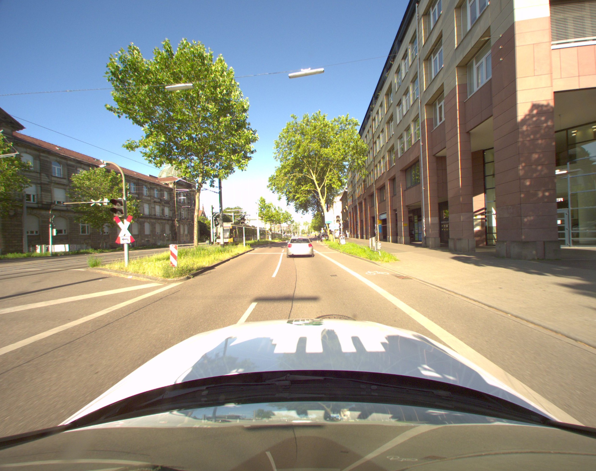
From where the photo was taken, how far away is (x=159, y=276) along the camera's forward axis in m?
7.71

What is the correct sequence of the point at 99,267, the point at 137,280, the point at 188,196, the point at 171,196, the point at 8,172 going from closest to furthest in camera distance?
the point at 137,280
the point at 99,267
the point at 8,172
the point at 171,196
the point at 188,196

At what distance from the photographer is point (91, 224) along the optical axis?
39.7m

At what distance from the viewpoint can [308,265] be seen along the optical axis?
36.8 ft

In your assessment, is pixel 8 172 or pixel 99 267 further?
pixel 8 172

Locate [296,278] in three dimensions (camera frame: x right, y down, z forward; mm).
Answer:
(-202, 1552, 7870)

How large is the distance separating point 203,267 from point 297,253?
566 cm

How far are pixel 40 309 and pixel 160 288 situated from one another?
2.28 metres

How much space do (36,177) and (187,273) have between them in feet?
142

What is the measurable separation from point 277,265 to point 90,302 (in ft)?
23.0

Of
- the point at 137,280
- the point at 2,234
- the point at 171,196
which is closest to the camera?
the point at 137,280

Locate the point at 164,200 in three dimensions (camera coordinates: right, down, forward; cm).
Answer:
(-3647, -873, 5907)

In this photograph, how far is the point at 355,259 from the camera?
13.2m

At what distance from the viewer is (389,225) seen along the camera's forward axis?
26.3 metres

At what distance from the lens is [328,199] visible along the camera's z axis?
5502cm

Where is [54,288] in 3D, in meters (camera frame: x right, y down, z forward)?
(-7.40, 1.60, 6.67)

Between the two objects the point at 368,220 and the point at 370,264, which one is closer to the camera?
the point at 370,264

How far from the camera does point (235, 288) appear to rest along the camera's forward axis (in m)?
6.55

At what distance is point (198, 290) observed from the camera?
633 centimetres

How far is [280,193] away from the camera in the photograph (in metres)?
32.3

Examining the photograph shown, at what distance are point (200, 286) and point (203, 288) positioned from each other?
0.31 m

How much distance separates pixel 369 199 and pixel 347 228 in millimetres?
29229

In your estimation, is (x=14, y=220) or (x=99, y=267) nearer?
(x=99, y=267)
